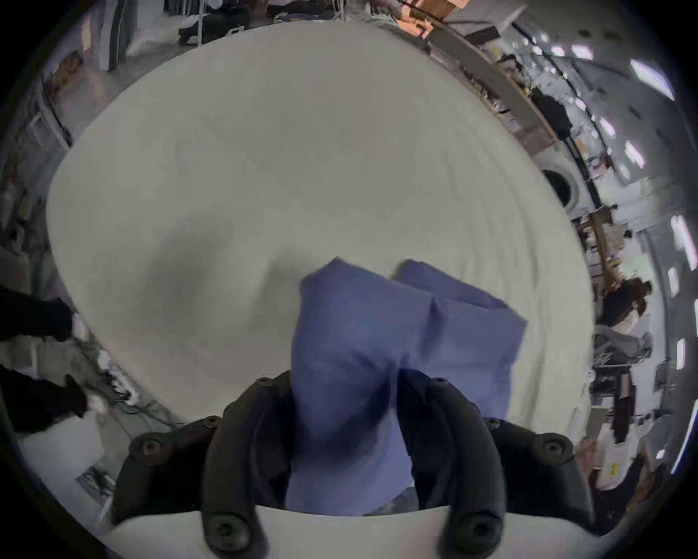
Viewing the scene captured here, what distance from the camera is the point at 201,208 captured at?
0.15 meters

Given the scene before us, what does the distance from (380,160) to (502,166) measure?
34.7cm

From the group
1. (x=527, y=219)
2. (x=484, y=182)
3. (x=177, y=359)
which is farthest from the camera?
(x=527, y=219)

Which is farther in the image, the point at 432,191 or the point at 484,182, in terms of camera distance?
the point at 484,182

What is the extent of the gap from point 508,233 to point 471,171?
0.376 feet

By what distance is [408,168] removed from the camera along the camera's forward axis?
0.20 m

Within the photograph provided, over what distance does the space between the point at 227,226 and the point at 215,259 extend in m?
0.03

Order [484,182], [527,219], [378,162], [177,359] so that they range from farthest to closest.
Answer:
[527,219], [484,182], [378,162], [177,359]

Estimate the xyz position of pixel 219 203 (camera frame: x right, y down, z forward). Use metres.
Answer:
(-0.114, -0.067, 0.151)

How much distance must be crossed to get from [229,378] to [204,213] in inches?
5.62

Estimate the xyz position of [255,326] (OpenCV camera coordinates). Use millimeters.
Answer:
(-77, 38, 156)

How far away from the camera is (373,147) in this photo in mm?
189

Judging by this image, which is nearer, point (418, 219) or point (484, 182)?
point (418, 219)

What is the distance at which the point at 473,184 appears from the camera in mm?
247

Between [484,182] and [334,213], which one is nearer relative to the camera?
[334,213]

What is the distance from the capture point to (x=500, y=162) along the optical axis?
31.9 cm

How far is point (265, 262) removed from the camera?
16.3 cm

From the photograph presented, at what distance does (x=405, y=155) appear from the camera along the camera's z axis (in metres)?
0.20

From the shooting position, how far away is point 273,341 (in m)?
0.16

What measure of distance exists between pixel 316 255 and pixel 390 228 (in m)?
0.07

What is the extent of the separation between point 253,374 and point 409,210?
0.21 meters

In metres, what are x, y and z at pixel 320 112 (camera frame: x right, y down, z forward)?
(-0.031, -0.180, 0.174)

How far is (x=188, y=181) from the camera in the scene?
5.57 inches
